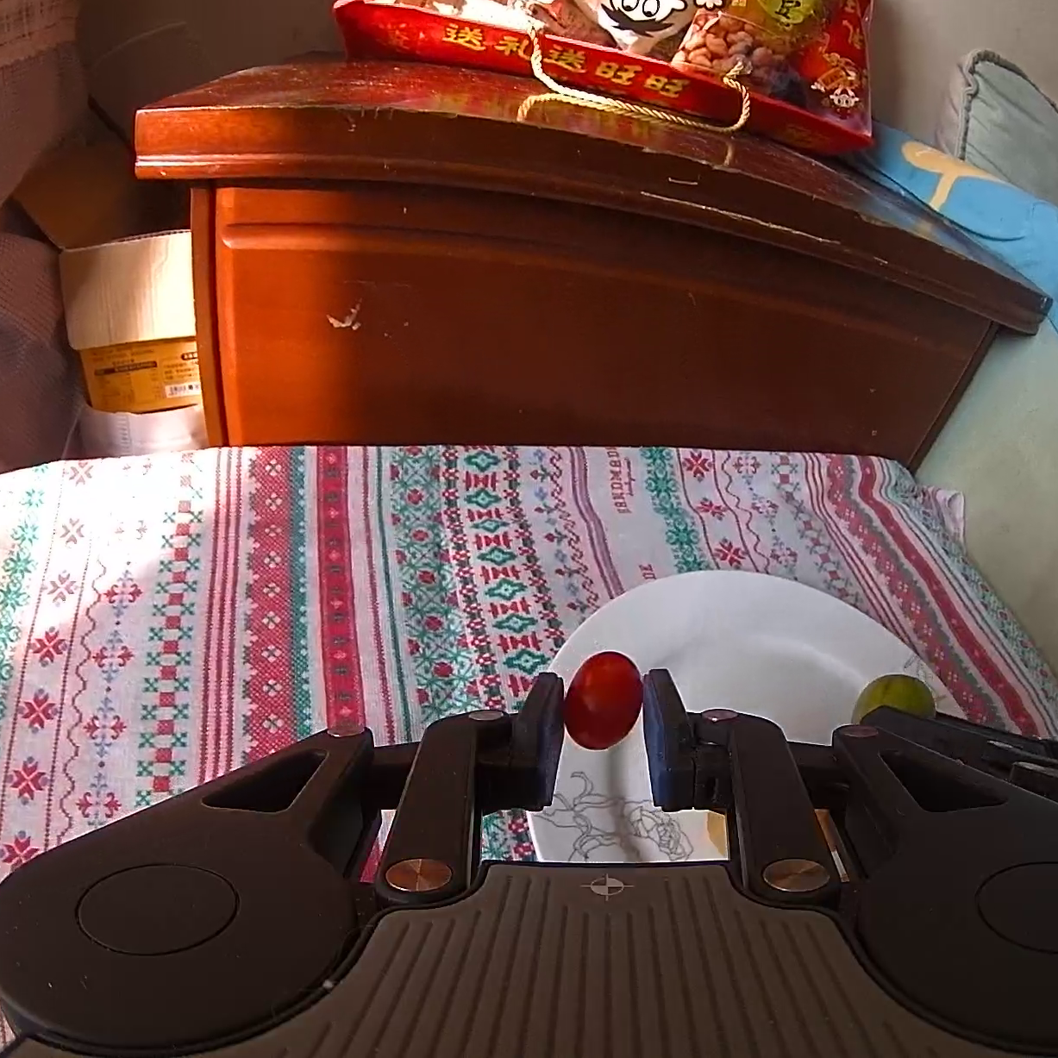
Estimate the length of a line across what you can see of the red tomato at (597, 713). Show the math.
True span: about 2.4 cm
Edge pixels: (581, 746), (625, 657)
Apparent span = sqrt((625 - 581)^2 + (746 - 657)^2) = 99 px
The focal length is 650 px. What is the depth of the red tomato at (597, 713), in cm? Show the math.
Depth = focal length * true span / apparent span = 650 * 2.4 / 99 = 15.8 cm
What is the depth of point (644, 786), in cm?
21.6
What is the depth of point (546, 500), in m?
0.306
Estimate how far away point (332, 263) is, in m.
0.235
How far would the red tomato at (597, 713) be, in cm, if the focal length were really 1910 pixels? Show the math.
Depth = focal length * true span / apparent span = 1910 * 2.4 / 99 = 46.3 cm
